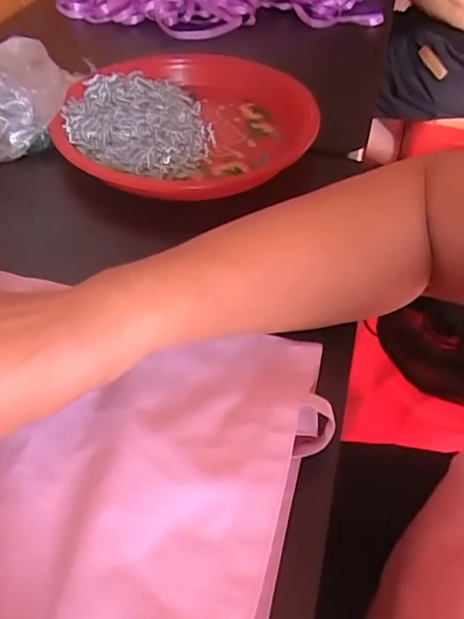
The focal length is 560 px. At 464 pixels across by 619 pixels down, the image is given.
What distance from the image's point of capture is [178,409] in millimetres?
304

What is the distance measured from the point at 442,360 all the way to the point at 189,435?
497 millimetres

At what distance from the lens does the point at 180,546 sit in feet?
0.811

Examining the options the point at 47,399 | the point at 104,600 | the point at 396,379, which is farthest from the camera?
the point at 396,379

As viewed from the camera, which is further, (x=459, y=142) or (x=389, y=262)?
(x=459, y=142)

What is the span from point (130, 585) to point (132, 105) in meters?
0.424

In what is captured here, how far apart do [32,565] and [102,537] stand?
0.032 metres

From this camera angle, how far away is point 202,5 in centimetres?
72.7

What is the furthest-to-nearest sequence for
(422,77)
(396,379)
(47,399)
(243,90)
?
(422,77) > (396,379) > (243,90) > (47,399)

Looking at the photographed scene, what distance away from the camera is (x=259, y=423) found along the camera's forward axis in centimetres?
29.4

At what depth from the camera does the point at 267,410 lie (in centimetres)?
30.0

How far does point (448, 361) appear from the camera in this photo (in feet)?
2.283

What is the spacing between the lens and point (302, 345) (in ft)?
1.139

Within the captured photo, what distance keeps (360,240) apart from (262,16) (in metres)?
0.557

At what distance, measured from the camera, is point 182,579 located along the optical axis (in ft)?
0.780

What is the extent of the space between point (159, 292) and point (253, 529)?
0.391 ft

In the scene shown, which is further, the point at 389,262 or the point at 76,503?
the point at 389,262

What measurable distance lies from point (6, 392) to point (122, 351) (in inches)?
2.20

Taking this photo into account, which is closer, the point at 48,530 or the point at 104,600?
the point at 104,600

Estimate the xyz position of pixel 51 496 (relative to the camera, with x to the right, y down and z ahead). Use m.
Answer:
(-0.089, 0.092, 0.278)

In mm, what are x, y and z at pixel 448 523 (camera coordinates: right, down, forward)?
(106, 105, 282)

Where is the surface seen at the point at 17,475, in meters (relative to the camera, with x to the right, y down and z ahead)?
(-0.110, 0.085, 0.286)

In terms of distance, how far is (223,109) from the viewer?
1.834 feet
